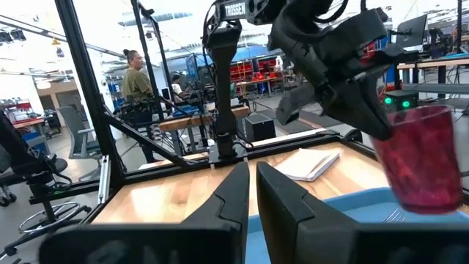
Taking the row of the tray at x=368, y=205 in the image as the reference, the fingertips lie above it.
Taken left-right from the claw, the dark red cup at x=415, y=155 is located 192 millimeters to the right.
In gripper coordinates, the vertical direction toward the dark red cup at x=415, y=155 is down.
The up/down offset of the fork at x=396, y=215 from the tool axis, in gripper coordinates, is 205 millimeters down.
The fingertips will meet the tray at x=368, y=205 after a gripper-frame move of 226 millimeters to the right, 216 millimeters down and 249 millimeters forward.
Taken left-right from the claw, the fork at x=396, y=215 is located 248 millimeters to the right.
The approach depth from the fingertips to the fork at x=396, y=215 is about 210 millimeters.
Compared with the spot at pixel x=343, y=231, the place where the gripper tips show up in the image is higher.
